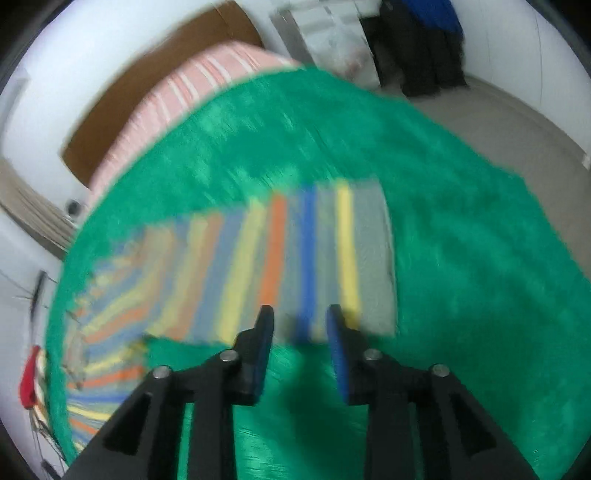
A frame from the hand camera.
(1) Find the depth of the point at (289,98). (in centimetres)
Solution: 33.3 centimeters
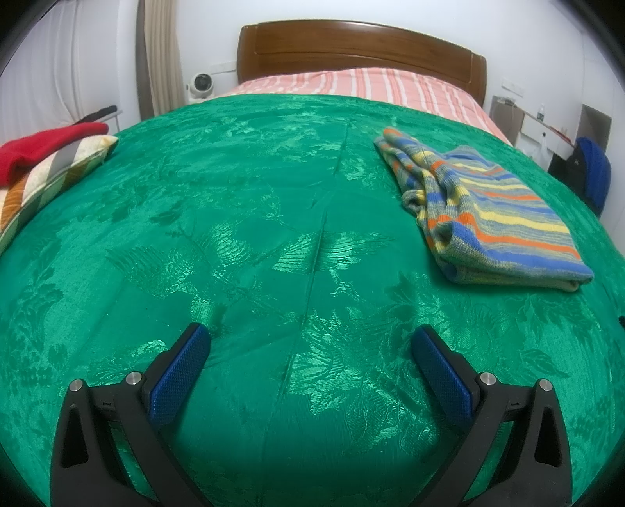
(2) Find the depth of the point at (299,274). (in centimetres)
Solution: 11.9 centimeters
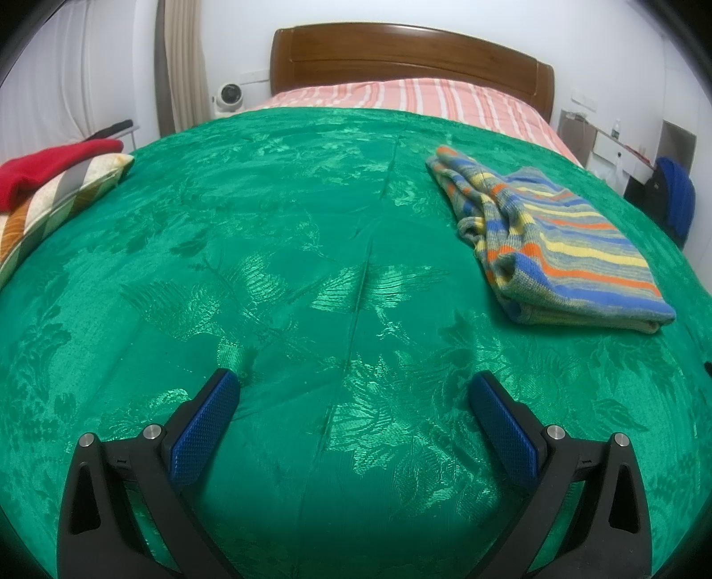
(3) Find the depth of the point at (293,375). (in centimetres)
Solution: 9.6 centimeters
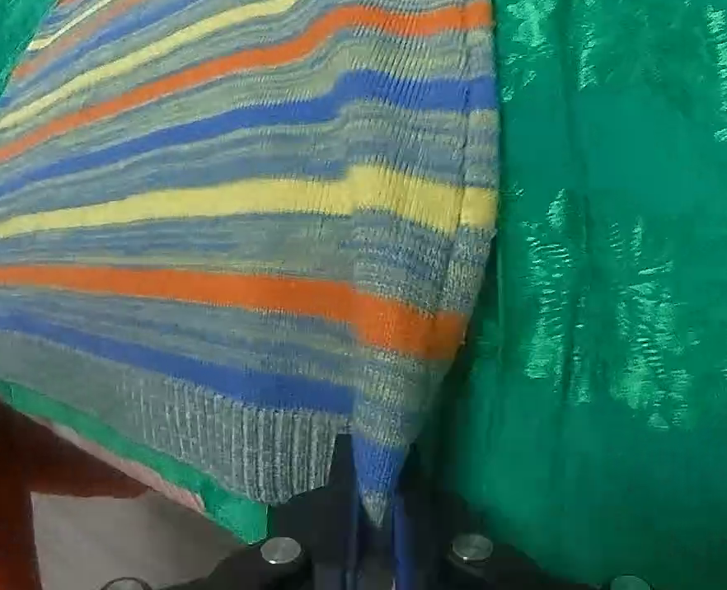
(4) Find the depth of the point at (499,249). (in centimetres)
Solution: 10.4 centimeters
